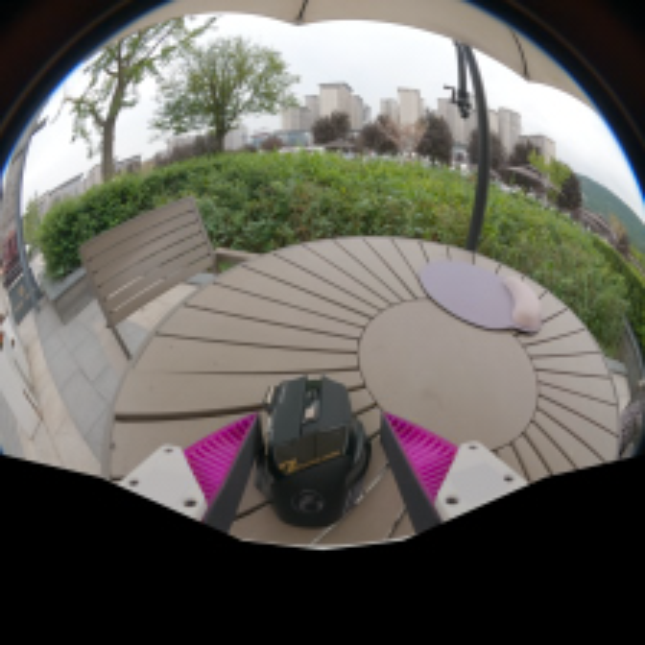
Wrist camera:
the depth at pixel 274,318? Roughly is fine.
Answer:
Approximately 33 centimeters.
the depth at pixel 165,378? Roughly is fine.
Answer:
Approximately 24 centimeters.
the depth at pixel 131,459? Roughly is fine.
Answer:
Approximately 15 centimeters.
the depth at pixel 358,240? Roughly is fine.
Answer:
Approximately 56 centimeters.
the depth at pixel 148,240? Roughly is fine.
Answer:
Approximately 66 centimeters.
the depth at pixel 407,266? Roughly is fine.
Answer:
Approximately 46 centimeters.
